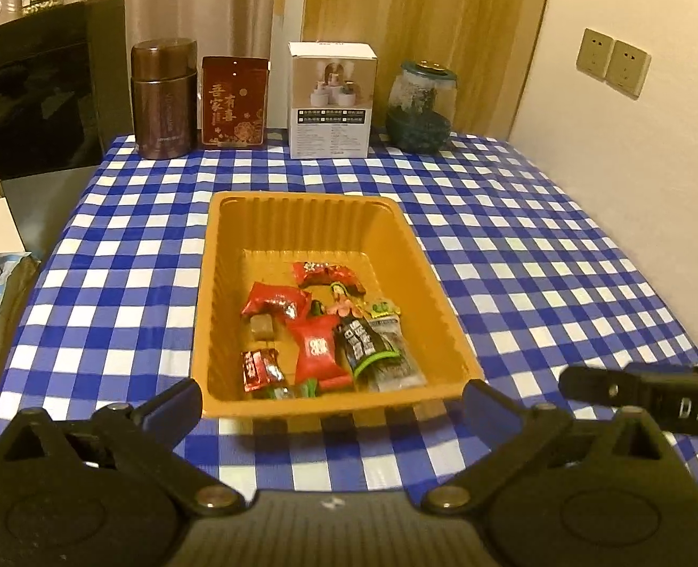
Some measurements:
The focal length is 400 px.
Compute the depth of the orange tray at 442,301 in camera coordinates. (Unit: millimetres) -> about 353 mm
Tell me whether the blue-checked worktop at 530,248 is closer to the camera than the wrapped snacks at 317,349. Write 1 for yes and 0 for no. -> 0
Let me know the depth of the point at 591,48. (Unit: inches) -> about 22.0 in
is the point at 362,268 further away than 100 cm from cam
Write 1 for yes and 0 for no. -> 0
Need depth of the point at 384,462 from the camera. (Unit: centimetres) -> about 29.3 cm
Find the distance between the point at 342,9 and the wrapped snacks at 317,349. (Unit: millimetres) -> about 611 mm
